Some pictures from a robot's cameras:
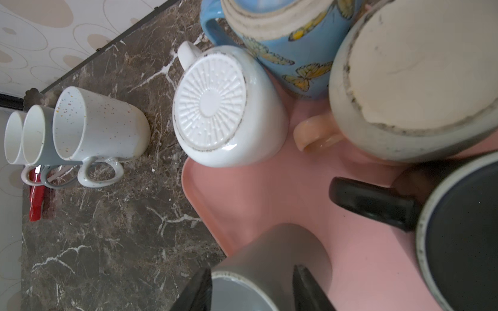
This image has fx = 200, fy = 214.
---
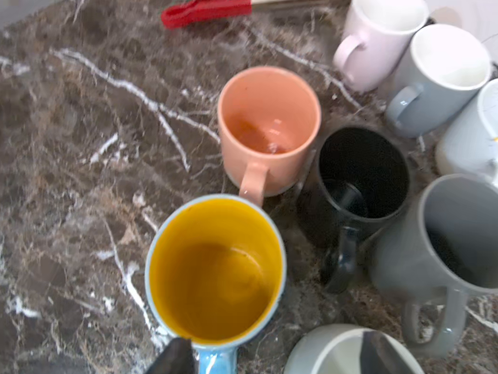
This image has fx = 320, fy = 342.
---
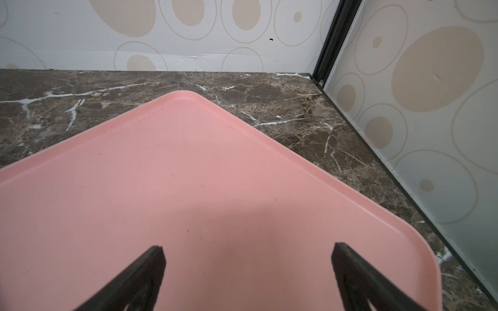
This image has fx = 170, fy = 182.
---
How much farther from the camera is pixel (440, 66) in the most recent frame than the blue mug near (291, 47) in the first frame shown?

12 centimetres

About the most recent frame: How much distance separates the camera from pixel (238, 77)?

Roughly 37 centimetres

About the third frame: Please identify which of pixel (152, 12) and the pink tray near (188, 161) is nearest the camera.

The pink tray near (188, 161)

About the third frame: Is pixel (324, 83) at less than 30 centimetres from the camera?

No

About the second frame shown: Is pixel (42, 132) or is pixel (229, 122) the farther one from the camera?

Pixel (42, 132)

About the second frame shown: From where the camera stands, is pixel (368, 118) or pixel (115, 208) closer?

Pixel (115, 208)

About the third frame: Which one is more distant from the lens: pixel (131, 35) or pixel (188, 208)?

Pixel (131, 35)

